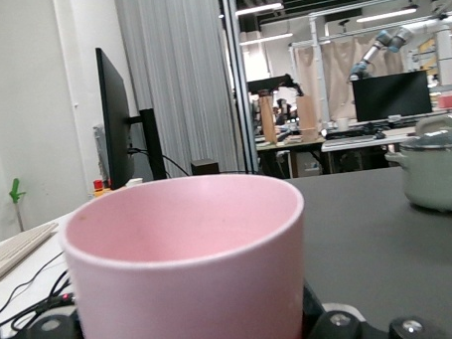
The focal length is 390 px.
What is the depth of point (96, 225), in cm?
11.6
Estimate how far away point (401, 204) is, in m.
0.903
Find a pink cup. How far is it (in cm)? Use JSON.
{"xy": [186, 264], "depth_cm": 7.8}
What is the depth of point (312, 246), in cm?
72.4
